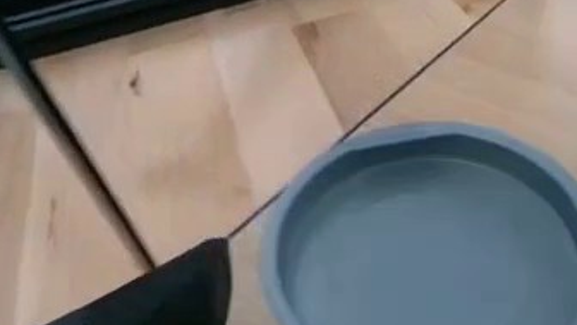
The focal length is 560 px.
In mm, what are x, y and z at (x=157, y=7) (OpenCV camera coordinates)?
(-76, -92, 344)

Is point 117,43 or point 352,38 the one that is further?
point 117,43

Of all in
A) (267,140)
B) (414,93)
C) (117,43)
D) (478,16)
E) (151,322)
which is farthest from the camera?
(117,43)

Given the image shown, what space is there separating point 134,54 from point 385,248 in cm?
25.9

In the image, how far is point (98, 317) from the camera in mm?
75

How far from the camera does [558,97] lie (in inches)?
6.56

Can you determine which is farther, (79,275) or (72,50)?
(72,50)

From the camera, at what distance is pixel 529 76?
178mm

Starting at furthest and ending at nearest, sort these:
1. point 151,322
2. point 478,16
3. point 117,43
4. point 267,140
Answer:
point 117,43
point 478,16
point 267,140
point 151,322

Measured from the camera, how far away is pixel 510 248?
98 mm

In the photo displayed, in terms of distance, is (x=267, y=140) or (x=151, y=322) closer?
(x=151, y=322)

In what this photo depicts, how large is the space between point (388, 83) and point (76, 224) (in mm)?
150

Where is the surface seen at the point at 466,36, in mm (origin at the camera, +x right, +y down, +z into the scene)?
(68, -48, 203)

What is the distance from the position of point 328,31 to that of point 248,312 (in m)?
0.18

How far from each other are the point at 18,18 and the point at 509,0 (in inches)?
11.25

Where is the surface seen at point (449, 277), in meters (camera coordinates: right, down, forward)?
(0.030, 0.021, 0.098)

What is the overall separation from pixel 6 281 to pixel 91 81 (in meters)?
0.13

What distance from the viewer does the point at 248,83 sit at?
28.7 cm

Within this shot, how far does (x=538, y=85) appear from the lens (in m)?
0.17

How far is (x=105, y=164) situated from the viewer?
26.3 cm

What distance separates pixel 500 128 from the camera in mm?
162

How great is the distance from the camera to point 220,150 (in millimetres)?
254

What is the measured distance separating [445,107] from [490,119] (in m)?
0.01
